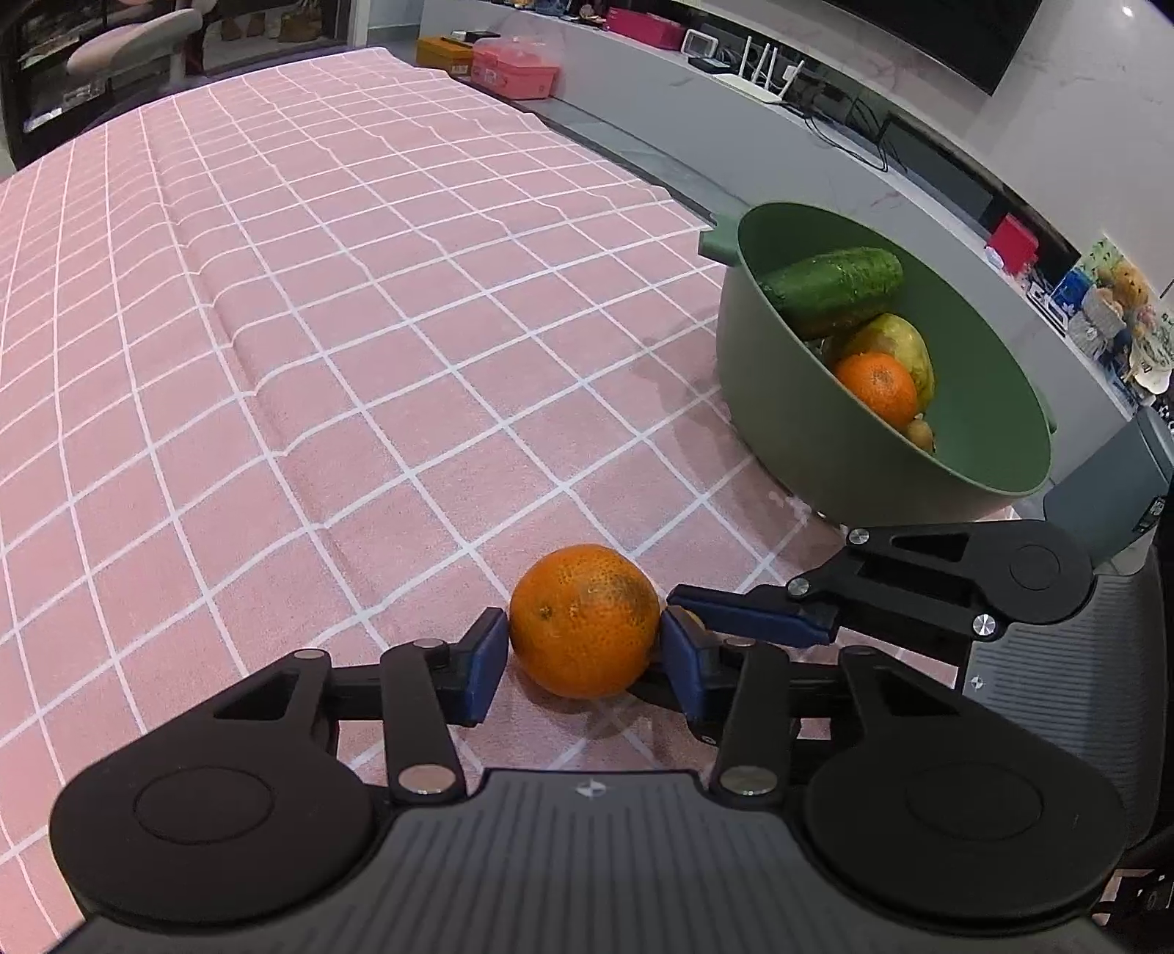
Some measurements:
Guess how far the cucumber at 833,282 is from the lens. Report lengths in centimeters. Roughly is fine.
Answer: 21
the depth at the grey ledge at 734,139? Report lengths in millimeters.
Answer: 1298
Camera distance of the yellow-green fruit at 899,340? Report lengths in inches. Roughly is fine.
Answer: 10
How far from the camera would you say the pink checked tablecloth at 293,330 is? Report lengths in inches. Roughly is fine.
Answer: 9
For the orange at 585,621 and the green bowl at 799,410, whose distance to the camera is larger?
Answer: green bowl
